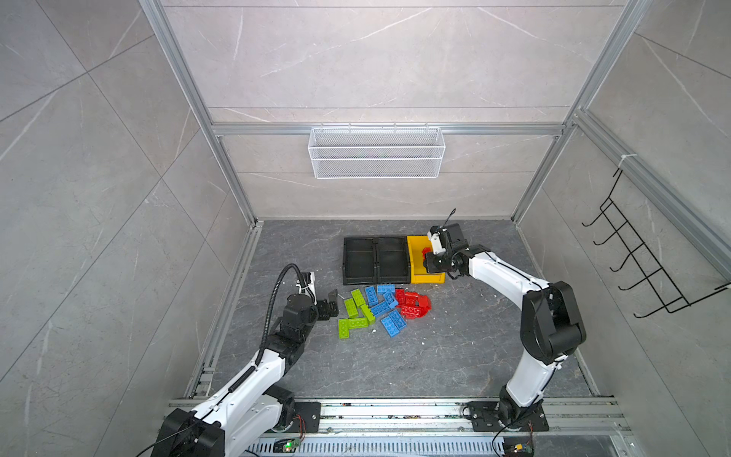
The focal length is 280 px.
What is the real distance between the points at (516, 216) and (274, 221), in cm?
108.5
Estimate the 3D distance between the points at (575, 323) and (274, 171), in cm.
103.8
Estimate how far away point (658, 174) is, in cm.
65.9
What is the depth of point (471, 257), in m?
0.666
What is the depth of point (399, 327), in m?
0.892
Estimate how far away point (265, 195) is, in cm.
117.1
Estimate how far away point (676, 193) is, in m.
0.615
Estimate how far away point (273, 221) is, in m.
1.238
